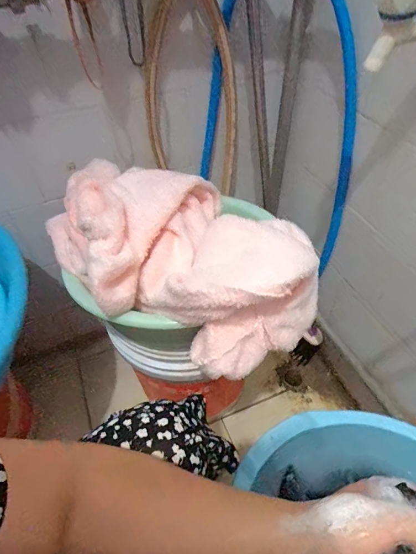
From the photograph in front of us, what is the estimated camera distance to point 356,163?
60.5 cm

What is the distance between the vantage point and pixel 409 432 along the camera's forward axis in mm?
466

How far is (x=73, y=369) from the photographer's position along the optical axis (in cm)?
84.6

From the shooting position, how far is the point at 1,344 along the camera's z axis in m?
0.76

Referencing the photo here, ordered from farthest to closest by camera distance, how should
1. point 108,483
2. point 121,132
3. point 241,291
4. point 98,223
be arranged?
point 121,132, point 98,223, point 241,291, point 108,483

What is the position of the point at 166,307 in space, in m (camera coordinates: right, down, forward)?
(-0.051, 0.037, 0.430)

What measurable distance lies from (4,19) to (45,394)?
0.71 metres

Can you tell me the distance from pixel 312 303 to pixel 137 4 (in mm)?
462

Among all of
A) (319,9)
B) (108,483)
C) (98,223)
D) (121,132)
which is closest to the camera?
(108,483)

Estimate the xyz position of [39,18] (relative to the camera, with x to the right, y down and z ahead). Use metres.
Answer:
(-0.229, -0.350, 0.507)

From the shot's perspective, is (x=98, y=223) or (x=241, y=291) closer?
(x=241, y=291)

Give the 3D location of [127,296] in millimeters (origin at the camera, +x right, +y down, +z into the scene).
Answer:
(-100, 24, 447)

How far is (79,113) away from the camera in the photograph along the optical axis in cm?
65.8

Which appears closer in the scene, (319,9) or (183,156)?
(319,9)

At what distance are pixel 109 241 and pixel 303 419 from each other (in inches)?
13.50

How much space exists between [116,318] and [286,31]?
53.7 cm

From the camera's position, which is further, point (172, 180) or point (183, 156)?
point (183, 156)

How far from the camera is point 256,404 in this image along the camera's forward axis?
2.904ft

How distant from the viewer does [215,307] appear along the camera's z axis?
38.2 centimetres

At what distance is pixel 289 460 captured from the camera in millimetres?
499

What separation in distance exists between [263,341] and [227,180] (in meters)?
0.45

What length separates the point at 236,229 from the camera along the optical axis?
1.446ft

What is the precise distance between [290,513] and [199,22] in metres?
0.68
